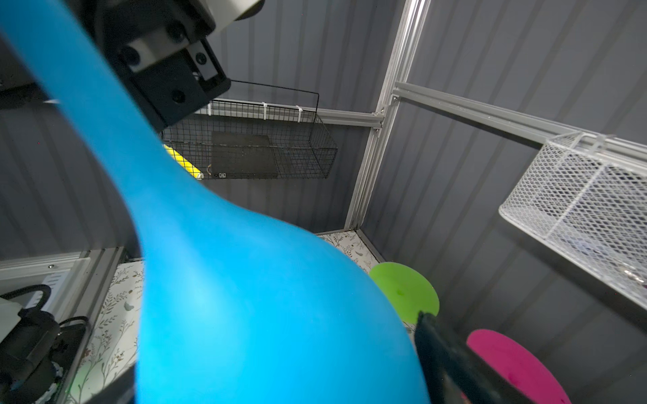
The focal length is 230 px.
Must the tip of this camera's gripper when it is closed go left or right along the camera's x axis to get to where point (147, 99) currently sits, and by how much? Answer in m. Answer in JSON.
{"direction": "left", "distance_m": 0.086}

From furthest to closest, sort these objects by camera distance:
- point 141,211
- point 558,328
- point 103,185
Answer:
point 103,185, point 558,328, point 141,211

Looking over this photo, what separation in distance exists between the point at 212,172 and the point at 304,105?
0.294 m

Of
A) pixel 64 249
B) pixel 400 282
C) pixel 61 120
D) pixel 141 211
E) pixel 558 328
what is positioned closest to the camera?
pixel 141 211

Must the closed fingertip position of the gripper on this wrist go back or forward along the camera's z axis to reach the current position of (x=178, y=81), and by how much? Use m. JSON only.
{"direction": "forward", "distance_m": 0.030}

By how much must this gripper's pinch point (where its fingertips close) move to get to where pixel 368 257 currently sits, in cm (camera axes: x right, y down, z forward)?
(18.6, 13.3, 63.7)

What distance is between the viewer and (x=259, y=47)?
0.504 meters

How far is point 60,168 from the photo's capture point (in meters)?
0.485

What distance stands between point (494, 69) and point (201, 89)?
547 mm

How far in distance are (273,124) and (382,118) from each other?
333 millimetres

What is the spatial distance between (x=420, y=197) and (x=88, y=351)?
78.0 cm

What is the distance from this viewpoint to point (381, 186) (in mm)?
763

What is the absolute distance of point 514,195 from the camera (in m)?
0.318

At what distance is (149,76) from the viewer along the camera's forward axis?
0.383ft

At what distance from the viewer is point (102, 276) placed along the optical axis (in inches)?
21.29

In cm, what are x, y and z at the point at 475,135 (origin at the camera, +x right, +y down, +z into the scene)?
(34.6, -12.2, 47.5)

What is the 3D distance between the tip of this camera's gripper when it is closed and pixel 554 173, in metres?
0.355

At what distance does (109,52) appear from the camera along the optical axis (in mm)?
92

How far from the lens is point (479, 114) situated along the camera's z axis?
17.71 inches

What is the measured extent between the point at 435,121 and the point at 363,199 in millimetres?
349

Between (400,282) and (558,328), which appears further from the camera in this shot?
(558,328)

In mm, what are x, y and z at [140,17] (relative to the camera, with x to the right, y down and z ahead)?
(-69, -68, 91)

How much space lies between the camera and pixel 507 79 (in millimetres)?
419

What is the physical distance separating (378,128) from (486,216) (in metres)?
0.368

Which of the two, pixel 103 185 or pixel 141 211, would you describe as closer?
pixel 141 211

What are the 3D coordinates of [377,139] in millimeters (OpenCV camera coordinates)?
(210, -173, 724)

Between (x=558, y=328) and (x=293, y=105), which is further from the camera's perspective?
(x=293, y=105)
